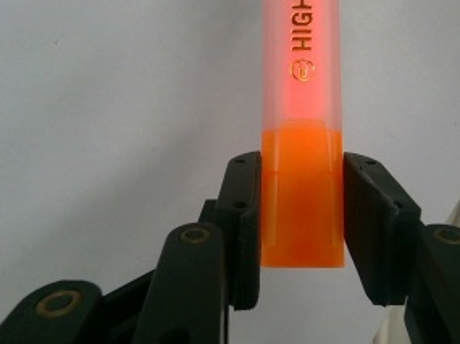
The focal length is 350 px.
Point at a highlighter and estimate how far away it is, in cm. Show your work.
Location: (302, 107)
Edge pixels: (263, 126), (341, 126)
Size in pixels = 341 − 263 = 78 px
True size ≈ 2.1 cm
Depth = focal length × true size ÷ size in pixels = 350 × 2.1 ÷ 78 = 9.4 cm
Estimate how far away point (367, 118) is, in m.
0.182
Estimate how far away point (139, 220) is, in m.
0.138
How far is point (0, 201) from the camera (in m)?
0.121
